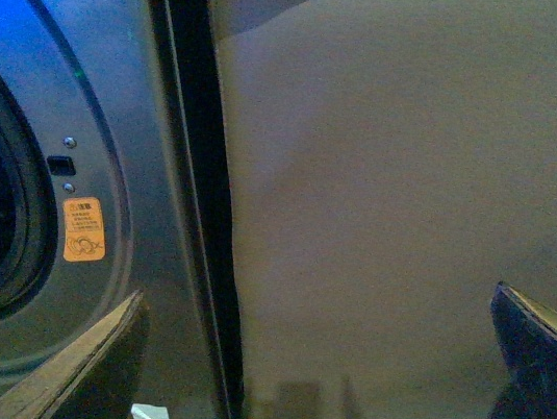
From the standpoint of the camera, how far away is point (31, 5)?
0.772 feet

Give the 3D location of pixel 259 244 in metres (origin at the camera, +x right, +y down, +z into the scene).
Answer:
(-0.015, 0.027, 0.329)

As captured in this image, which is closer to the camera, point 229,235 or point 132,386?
point 132,386

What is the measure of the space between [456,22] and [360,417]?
1.164 ft

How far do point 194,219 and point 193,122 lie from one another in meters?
0.075

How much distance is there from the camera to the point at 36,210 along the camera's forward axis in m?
0.320

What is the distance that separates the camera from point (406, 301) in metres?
0.334

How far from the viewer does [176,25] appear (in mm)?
257

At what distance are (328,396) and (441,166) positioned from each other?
248 mm

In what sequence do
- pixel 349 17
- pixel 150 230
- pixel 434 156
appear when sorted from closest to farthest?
pixel 349 17 < pixel 434 156 < pixel 150 230

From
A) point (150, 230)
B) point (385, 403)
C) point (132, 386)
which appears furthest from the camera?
point (385, 403)

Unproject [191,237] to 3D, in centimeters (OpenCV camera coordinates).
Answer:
(-6.8, 2.1, 32.4)

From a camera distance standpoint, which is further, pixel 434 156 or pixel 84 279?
pixel 84 279

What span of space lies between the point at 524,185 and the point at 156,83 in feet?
0.821

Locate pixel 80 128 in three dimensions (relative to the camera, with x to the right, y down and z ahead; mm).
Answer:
(-134, -55, 279)

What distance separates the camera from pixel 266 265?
0.337 m

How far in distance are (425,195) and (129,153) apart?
20.7 centimetres

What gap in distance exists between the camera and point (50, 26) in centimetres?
24.1

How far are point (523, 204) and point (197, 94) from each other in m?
0.239

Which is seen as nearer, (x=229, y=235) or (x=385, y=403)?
(x=229, y=235)

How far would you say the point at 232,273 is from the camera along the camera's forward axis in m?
0.371

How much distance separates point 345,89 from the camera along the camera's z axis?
26.2cm

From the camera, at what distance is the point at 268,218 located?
1.037 feet
